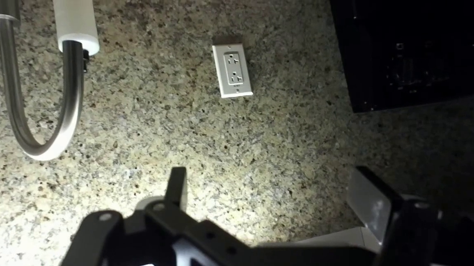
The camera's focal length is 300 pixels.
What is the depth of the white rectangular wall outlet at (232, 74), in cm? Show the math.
True span ≈ 11.5 cm
Edge pixels: (227, 45), (237, 96)
Span in the image = √((237 − 227)² + (96 − 45)²) = 52 px
Depth = focal length × true span ÷ span in the image = 300 × 11.5 ÷ 52 = 66.3 cm
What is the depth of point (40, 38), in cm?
56.3
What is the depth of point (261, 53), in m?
0.666
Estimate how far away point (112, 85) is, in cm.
58.3
